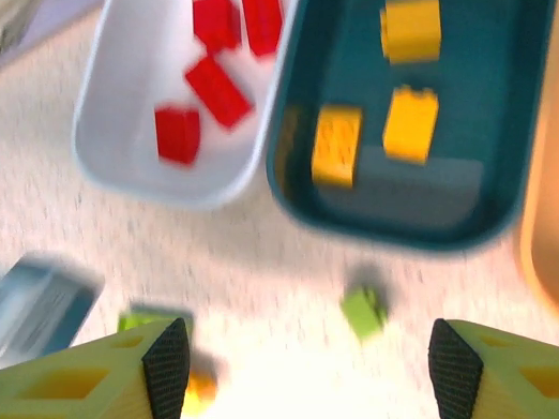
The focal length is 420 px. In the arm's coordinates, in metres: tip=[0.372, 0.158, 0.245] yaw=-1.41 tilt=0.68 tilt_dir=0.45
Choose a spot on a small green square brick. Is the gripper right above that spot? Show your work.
Small green square brick: at (363, 312)
Where the gripper would land: (378, 287)
Error right in the picture ≈ -0.008 m
Error up in the picture ≈ -0.015 m
Picture right, in the arm's axes = (cos(yaw), sin(yaw)) = (cos(-1.41), sin(-1.41)) = (0.160, -0.987)
Picture up, in the arm's axes = (-sin(yaw), cos(yaw)) = (0.987, 0.160)
Move = error right × picture right + error up × picture up = -0.008 × (0.160, -0.987) + (-0.015) × (0.987, 0.160) = (-0.016, 0.005) m
New position = tip + move = (0.372, 0.158) + (-0.016, 0.005) = (0.356, 0.163) m
Distance to move = √((-0.016)² + 0.005²) = 0.017 m
Lined up (within 0.02 m)? 0.017 < 0.02, so yes
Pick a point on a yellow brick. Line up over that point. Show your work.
Yellow brick: at (333, 164)
Where the gripper would land: (378, 287)
Error right in the picture ≈ -0.028 m
Error up in the picture ≈ 0.093 m
Picture right, in the arm's axes = (cos(yaw), sin(yaw)) = (cos(-1.41), sin(-1.41)) = (0.160, -0.987)
Picture up, in the arm's axes = (-sin(yaw), cos(yaw)) = (0.987, 0.160)
Move = error right × picture right + error up × picture up = -0.028 × (0.160, -0.987) + 0.093 × (0.987, 0.160) = (0.087, 0.043) m
New position = tip + move = (0.372, 0.158) + (0.087, 0.043) = (0.459, 0.201) m
Distance to move = √(0.087² + 0.043²) = 0.097 m
Lined up already (within 0.02 m)? 0.097 ≥ 0.02, so no
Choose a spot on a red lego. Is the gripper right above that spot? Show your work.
Red lego: at (261, 4)
Where the gripper would land: (378, 287)
Error right in the picture ≈ -0.085 m
Error up in the picture ≈ 0.236 m
Picture right, in the arm's axes = (cos(yaw), sin(yaw)) = (cos(-1.41), sin(-1.41)) = (0.160, -0.987)
Picture up, in the arm's axes = (-sin(yaw), cos(yaw)) = (0.987, 0.160)
Move = error right × picture right + error up × picture up = -0.085 × (0.160, -0.987) + 0.236 × (0.987, 0.160) = (0.219, 0.122) m
New position = tip + move = (0.372, 0.158) + (0.219, 0.122) = (0.591, 0.280) m
Distance to move = √(0.219² + 0.122²) = 0.251 m
Lined up (within 0.02 m)? 0.251 ≥ 0.02, so no
